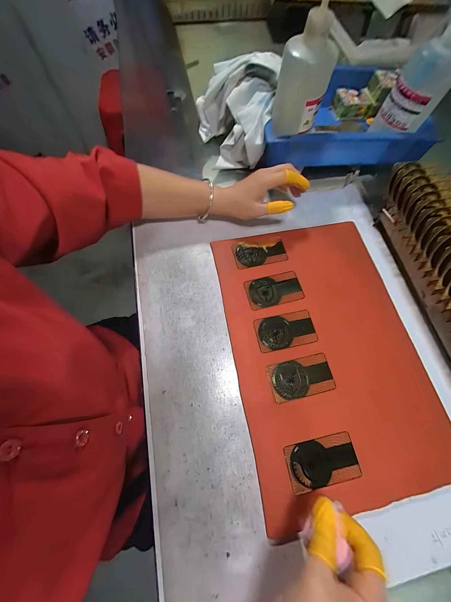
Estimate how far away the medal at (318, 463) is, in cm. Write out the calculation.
Opposite edges: (287, 471), (355, 452)
True size ≈ 8.4 cm
Size in pixels = √((355 − 287)² + (471 − 452)²) = 71 px
Focal length ≈ 220 px
Distance from the camera = focal length × true size / size in pixels = 220 × 8.4 / 71 = 26.0 cm
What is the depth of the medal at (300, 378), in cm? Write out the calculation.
Opposite edges: (270, 386), (330, 369)
True size ≈ 8.4 cm
Size in pixels = √((330 − 270)² + (386 − 369)²) = 62 px
Distance from the camera = focal length × true size / size in pixels = 220 × 8.4 / 62 = 29.8 cm
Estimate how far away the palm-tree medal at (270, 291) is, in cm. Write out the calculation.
Opposite edges: (247, 296), (299, 283)
True size ≈ 8.3 cm
Size in pixels = √((299 − 247)² + (296 − 283)²) = 54 px
Distance from the camera = focal length × true size / size in pixels = 220 × 8.3 / 54 = 33.8 cm
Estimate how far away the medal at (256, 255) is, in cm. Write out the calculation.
Opposite edges: (234, 256), (284, 247)
True size ≈ 8.4 cm
Size in pixels = √((284 − 234)² + (256 − 247)²) = 51 px
Distance from the camera = focal length × true size / size in pixels = 220 × 8.4 / 51 = 36.2 cm
